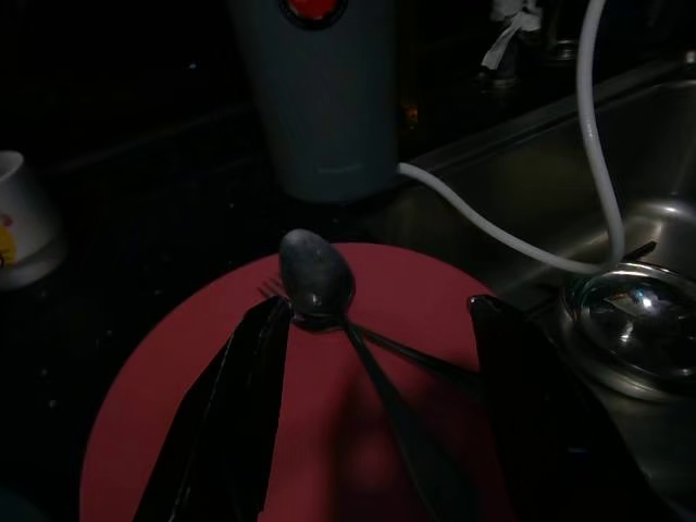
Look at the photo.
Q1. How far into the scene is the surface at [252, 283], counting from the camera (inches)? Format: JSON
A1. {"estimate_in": 10.9}

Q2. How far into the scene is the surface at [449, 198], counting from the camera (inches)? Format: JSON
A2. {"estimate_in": 16.8}

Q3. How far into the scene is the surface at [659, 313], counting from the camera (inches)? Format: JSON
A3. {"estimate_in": 18.3}

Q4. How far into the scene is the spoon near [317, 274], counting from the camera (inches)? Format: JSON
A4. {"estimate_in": 10.2}

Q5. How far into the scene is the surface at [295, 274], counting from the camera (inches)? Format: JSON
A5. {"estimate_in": 10.4}

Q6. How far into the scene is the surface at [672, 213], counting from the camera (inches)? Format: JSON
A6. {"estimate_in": 22.8}

